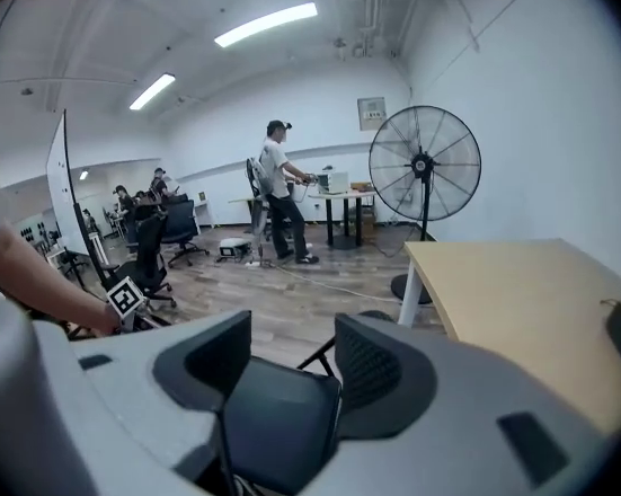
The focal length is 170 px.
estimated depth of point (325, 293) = 1.55 meters.
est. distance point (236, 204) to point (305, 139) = 2.18 meters.
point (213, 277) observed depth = 1.89 meters.
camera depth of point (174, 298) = 1.52 meters.
